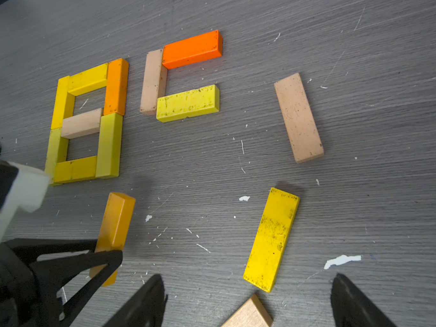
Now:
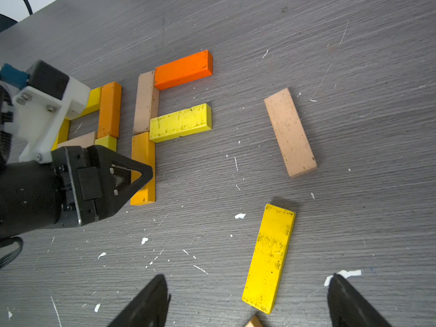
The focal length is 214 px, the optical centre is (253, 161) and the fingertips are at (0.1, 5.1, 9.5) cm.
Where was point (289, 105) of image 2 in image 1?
[299, 90]
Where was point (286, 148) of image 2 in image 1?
[294, 133]
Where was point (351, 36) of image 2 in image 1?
[367, 23]
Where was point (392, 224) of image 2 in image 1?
[394, 213]
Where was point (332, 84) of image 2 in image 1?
[343, 71]
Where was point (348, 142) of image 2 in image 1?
[356, 130]
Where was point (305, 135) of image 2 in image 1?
[314, 122]
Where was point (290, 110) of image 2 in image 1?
[300, 95]
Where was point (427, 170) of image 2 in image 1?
[434, 162]
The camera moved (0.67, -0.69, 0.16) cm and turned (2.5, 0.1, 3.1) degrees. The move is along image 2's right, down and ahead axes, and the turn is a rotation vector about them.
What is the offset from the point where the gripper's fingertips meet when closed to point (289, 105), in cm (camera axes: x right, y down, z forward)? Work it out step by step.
Same point in image 1: (299, 90)
Lens distortion: small
Corrected for the turn = (299, 90) rotated by (-2.5, -0.1, -3.1) degrees = (294, 98)
Shift in y = 98 - 105 = -7 px, too small to triangulate
Depth ≈ 23.2 cm
Right of the camera ≈ 4.0 cm
Down from the camera ≈ -5.7 cm
From the fingertips = (right, down, depth) - fingertips = (4.0, -5.7, 23.2) - (0.1, 5.1, 9.5) = (3.9, -10.8, 13.7) cm
If I closed now, would that point be between the fingertips? no
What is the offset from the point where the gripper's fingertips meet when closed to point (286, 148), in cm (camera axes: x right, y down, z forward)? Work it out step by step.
Same point in image 1: (294, 133)
Lens distortion: small
Corrected for the turn = (294, 133) rotated by (-2.5, -0.1, -3.1) degrees = (292, 140)
Shift in y = 140 - 148 = -8 px, too small to triangulate
Depth ≈ 22.5 cm
Right of the camera = (x - centre x) · depth / focal length = (286 - 253) · 22.5 / 214 = 3.5 cm
Down from the camera = (y - centre y) · depth / focal length = (148 - 161) · 22.5 / 214 = -1.4 cm
From the fingertips = (right, down, depth) - fingertips = (3.5, -1.4, 22.5) - (0.1, 5.1, 9.5) = (3.4, -6.5, 13.0) cm
If I closed now, would that point be between the fingertips? no
